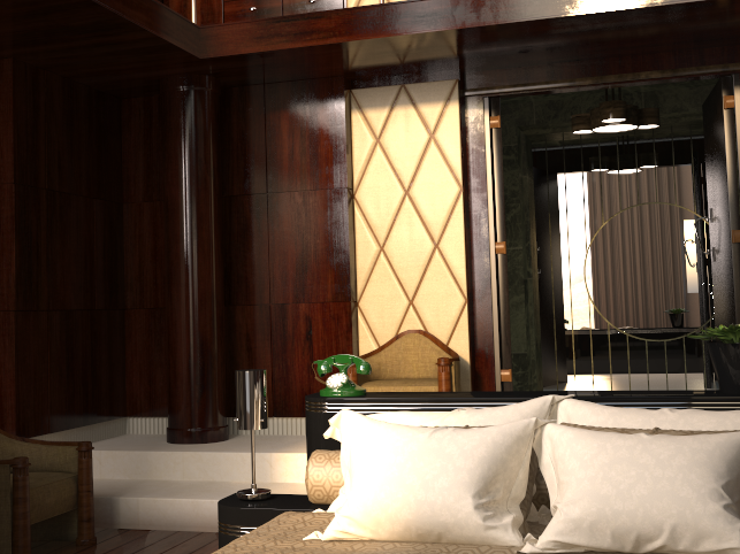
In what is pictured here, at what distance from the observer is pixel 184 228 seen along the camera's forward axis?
5273 mm

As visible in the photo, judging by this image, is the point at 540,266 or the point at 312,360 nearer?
the point at 312,360

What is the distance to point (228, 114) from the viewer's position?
5.63m

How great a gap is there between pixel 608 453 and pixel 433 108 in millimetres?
3358

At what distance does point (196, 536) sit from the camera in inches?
171

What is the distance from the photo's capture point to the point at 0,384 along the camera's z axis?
4768mm

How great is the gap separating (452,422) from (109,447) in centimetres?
285

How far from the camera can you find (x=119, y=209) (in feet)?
18.9

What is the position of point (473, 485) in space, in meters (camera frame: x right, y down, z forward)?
(0.23, 0.48, 2.36)

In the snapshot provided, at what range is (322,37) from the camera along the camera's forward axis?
481cm

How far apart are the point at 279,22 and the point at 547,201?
115 inches

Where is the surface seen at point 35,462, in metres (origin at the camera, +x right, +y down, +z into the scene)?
(-1.41, 0.78, 4.27)

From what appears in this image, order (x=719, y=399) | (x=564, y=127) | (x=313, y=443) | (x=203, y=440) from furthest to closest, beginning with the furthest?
(x=564, y=127), (x=203, y=440), (x=313, y=443), (x=719, y=399)

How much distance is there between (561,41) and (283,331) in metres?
2.08

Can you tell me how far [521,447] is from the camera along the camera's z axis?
8.04 ft

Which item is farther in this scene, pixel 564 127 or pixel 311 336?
pixel 564 127

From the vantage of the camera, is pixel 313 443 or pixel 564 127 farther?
pixel 564 127

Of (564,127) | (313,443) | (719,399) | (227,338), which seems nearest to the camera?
(719,399)

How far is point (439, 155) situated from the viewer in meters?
5.41

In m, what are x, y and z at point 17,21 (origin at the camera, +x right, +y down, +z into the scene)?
(-1.49, -1.08, 4.22)

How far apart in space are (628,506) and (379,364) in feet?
10.0

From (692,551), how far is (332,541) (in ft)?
2.65

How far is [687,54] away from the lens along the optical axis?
17.1ft
